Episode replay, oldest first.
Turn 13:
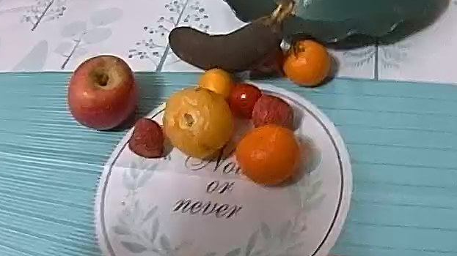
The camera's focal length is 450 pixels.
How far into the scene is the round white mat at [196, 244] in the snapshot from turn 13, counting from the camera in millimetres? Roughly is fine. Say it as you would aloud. Three hundred seventeen millimetres.
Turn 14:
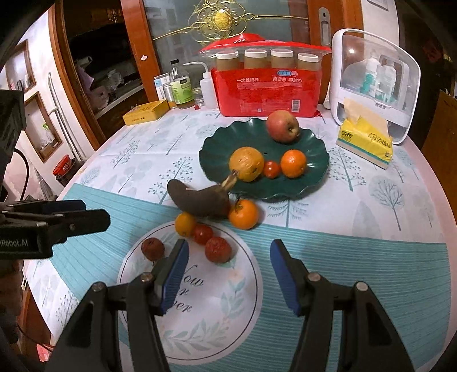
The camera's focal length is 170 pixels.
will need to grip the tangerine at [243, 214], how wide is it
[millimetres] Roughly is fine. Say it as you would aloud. Forty millimetres.
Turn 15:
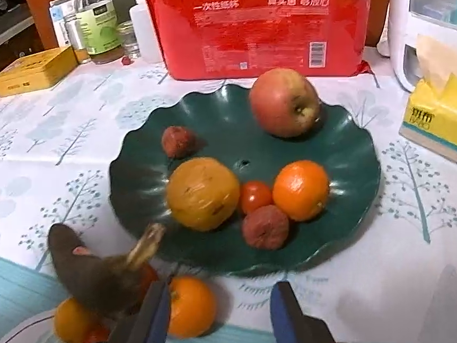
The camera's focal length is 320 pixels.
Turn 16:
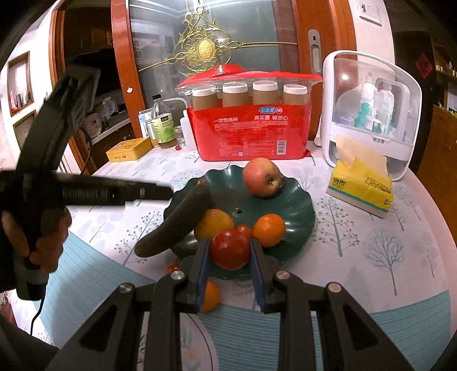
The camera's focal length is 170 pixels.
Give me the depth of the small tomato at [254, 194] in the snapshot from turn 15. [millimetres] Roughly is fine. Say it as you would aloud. Two hundred forty-four millimetres.
